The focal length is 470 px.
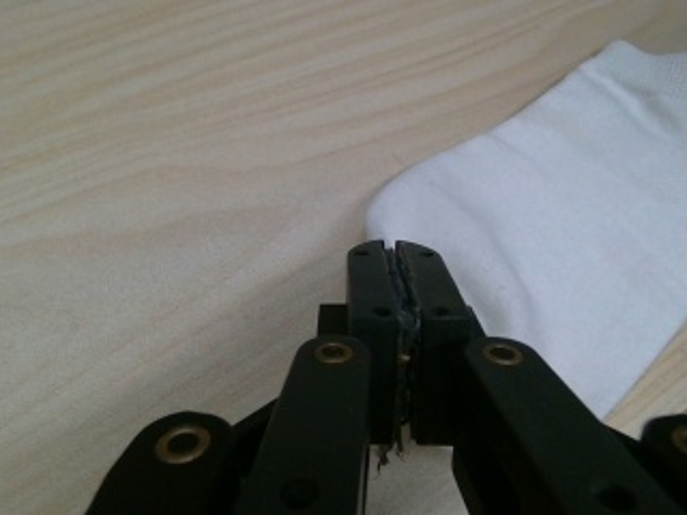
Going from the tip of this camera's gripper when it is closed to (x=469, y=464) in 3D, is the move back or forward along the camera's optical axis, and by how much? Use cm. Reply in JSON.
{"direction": "back", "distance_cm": 4.2}

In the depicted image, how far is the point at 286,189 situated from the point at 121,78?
0.06m

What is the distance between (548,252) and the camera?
124 millimetres

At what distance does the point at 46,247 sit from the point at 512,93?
152mm

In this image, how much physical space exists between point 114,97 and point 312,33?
0.07 meters

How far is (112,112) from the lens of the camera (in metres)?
0.13

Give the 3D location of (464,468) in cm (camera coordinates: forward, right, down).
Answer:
(7.3, 1.9, 3.3)

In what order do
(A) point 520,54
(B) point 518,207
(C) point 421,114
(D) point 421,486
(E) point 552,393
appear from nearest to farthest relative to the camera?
(E) point 552,393, (D) point 421,486, (B) point 518,207, (C) point 421,114, (A) point 520,54

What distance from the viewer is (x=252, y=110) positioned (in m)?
0.14

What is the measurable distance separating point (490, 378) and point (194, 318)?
75 mm

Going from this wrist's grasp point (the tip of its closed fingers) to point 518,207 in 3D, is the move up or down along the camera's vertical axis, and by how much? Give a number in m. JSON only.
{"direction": "up", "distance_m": 0.022}

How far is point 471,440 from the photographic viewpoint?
70 millimetres

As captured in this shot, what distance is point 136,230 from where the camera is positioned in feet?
0.40

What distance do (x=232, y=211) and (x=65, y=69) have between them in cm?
6.7

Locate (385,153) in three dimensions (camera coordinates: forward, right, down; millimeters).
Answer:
(143, 13, -32)

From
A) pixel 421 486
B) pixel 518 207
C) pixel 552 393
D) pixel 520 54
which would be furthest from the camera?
pixel 520 54

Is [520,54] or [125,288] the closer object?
[125,288]

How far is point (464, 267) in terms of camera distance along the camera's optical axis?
111 millimetres

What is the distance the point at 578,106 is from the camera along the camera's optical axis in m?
0.16

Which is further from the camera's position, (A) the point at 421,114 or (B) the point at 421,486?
(A) the point at 421,114

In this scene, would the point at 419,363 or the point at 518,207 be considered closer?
the point at 419,363

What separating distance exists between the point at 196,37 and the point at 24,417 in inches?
4.63

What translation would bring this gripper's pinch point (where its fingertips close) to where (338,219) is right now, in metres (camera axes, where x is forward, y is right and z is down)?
(0.018, -0.013, -0.018)

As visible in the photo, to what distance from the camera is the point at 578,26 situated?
0.607 ft

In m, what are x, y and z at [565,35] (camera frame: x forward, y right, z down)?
(0.182, 0.088, -0.088)

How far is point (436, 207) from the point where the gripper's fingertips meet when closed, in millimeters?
24

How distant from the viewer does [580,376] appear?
0.355 feet
